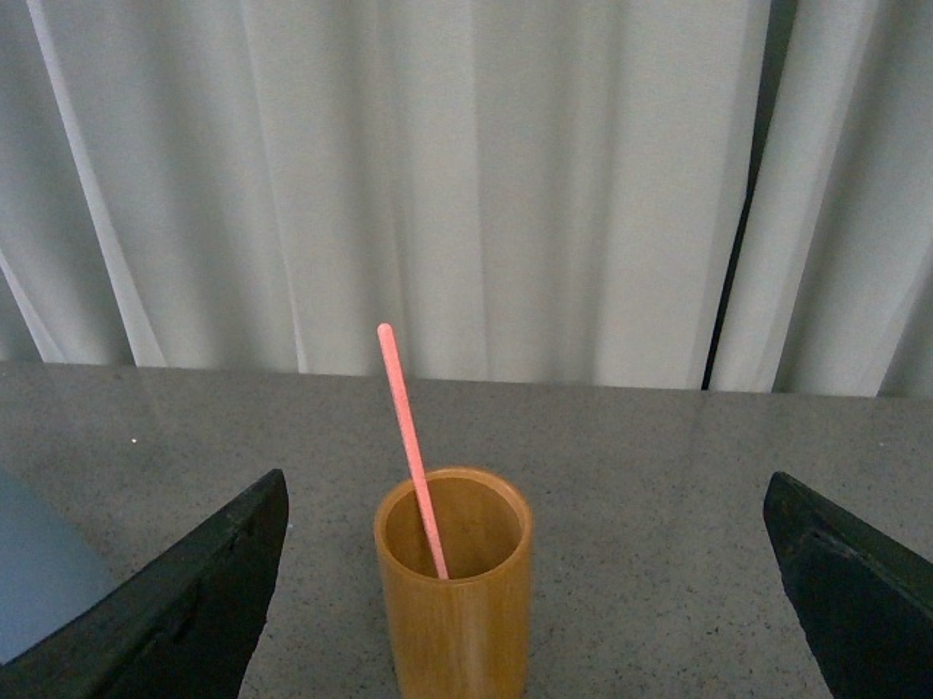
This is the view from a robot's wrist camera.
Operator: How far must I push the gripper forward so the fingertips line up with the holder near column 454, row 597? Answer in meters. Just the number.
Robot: 0.094
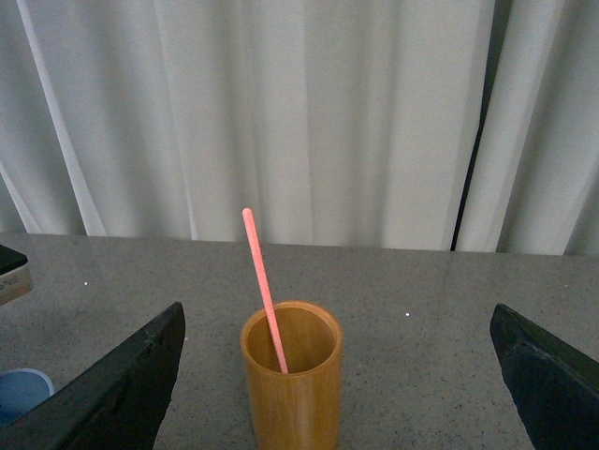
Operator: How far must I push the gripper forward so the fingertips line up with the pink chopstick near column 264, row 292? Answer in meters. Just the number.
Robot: 0.164
